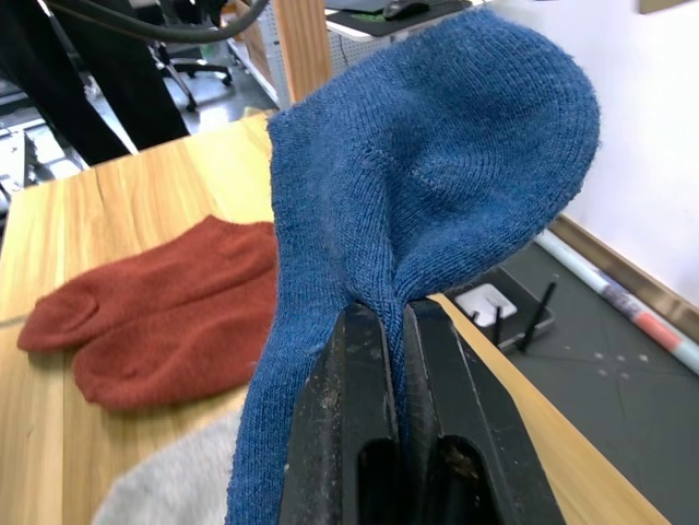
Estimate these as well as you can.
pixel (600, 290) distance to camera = 42 inches
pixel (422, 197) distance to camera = 4 inches
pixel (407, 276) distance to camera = 4 inches
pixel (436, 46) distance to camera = 4 inches
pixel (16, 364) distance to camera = 11 inches
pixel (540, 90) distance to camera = 4 inches
